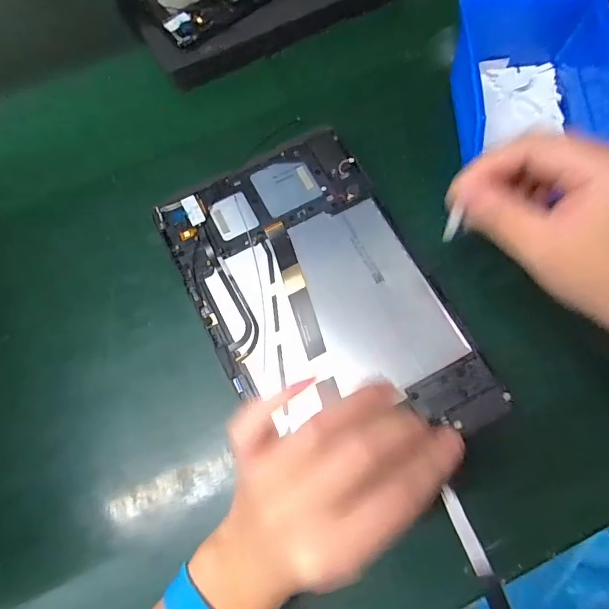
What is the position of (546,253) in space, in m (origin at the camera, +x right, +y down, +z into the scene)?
(0.122, -0.026, 0.214)

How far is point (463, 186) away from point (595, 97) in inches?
7.20

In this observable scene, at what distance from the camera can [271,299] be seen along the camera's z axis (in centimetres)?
29.6

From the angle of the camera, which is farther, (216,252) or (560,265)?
(216,252)

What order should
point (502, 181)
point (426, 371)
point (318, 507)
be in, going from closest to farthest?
1. point (318, 507)
2. point (502, 181)
3. point (426, 371)

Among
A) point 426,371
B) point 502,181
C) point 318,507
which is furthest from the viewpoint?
point 426,371

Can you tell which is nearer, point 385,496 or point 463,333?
point 385,496

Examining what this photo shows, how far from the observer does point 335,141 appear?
1.075ft

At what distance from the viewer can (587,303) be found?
0.213 m

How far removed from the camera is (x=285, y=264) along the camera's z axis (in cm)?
30.1

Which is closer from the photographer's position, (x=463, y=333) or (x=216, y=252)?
(x=463, y=333)

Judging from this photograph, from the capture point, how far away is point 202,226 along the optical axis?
317 millimetres

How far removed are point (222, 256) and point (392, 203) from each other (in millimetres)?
137

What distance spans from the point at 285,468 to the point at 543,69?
385 mm

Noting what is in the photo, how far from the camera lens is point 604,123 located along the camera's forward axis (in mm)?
303

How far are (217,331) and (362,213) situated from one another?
13.0 cm

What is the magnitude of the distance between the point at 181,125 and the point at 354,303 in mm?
230

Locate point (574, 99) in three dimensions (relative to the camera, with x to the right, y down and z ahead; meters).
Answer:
(0.213, -0.162, 0.336)

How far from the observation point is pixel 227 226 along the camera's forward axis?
31.6 centimetres

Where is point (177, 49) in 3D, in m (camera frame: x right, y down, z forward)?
(-0.108, -0.220, 0.388)

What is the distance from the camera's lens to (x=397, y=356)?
0.909 feet

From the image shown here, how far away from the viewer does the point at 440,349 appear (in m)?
0.272

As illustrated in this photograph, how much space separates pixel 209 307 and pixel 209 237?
5.2 centimetres
